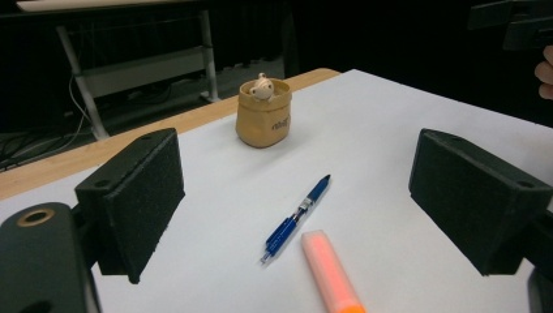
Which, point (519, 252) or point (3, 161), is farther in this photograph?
point (3, 161)

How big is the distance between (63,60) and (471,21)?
5.908ft

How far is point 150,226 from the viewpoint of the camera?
0.084 meters

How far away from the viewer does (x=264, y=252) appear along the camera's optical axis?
27.7 centimetres

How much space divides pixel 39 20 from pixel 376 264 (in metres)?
1.097

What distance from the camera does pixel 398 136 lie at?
1.498 feet

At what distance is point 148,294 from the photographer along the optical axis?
0.788ft

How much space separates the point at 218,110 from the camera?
1.836 ft

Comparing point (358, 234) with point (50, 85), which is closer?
point (358, 234)

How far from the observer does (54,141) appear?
161.0 cm

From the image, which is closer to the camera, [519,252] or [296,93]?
[519,252]

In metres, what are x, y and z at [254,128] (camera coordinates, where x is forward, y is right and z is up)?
(0.404, -0.031, 0.040)

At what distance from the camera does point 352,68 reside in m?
1.247

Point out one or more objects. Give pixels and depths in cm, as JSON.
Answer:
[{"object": "pot", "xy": [264, 112], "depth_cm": 39.0}, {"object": "pen", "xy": [298, 218], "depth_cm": 30.2}]

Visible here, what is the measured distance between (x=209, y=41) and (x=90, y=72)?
0.696 metres

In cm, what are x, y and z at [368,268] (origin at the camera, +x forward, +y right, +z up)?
(26.5, 8.6, -10.4)

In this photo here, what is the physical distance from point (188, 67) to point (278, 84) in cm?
159.8

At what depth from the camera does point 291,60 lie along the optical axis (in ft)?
5.375
